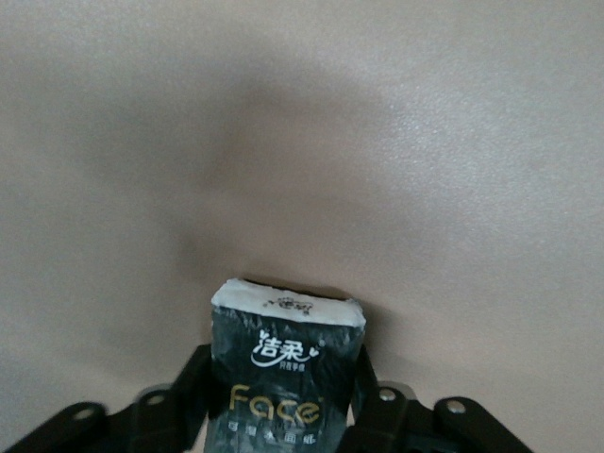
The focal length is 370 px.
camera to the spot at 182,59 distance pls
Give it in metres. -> The estimated depth of the spot at 182,59 from the camera is 0.117 m.
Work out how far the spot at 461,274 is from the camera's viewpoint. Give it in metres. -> The depth at the spot at 461,274 is 0.133 m.
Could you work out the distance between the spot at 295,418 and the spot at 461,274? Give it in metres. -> The spot at 295,418 and the spot at 461,274 sit about 0.077 m from each other.
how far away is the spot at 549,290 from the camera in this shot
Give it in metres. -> The picture puts the spot at 549,290 at a depth of 0.133 m.
